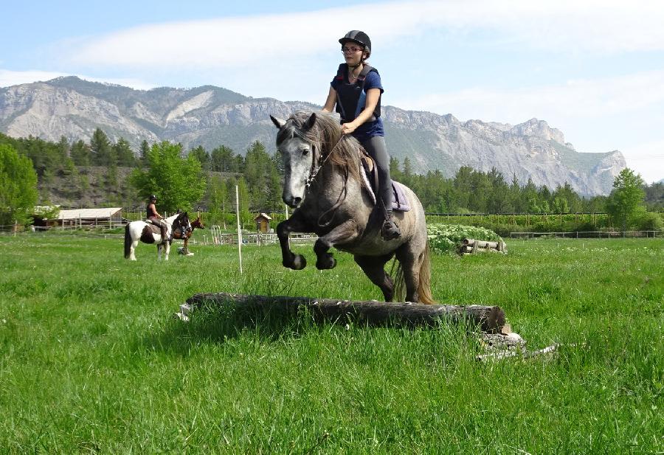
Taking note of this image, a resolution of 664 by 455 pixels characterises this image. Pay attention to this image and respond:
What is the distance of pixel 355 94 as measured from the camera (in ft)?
22.1

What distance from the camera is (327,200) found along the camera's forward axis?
6.29 meters

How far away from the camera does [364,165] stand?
22.5 ft

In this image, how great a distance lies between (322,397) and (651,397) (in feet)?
8.20

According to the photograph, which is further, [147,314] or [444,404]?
[147,314]

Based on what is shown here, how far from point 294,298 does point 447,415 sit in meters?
3.36

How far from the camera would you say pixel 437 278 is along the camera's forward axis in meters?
13.2

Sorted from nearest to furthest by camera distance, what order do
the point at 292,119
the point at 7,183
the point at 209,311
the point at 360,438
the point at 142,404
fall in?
the point at 360,438, the point at 142,404, the point at 292,119, the point at 209,311, the point at 7,183

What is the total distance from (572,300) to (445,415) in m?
6.64

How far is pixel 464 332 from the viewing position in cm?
543

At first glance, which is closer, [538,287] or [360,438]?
[360,438]

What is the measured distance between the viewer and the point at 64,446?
3.71 m

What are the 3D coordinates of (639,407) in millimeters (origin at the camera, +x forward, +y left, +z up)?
(4090, -2278, -1335)

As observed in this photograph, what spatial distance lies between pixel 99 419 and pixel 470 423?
272cm

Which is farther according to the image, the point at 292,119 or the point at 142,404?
the point at 292,119

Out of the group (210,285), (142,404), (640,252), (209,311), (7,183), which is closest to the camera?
(142,404)

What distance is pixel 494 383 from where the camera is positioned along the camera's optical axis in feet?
14.3

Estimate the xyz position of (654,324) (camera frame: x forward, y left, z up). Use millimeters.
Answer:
(6062, -3548, -1062)

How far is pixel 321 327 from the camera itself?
638 centimetres

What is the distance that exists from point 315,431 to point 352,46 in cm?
456

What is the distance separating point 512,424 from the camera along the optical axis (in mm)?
3656

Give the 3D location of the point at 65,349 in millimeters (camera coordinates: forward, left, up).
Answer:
(6844, 3309, -1510)

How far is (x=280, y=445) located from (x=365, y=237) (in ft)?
12.4
